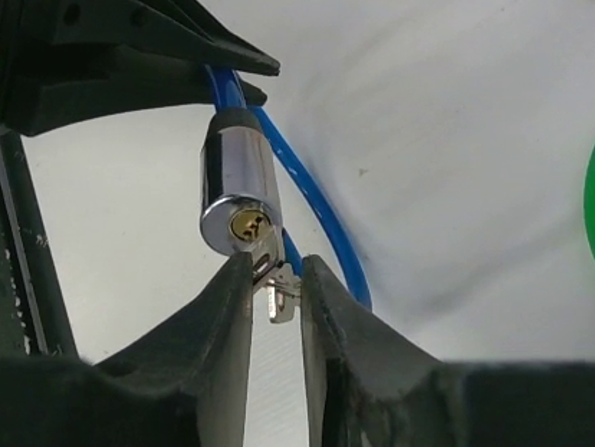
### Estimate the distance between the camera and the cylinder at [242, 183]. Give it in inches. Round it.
7 inches

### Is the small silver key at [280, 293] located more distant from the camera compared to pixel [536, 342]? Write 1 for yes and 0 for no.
0

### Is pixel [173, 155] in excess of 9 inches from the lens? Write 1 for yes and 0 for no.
1

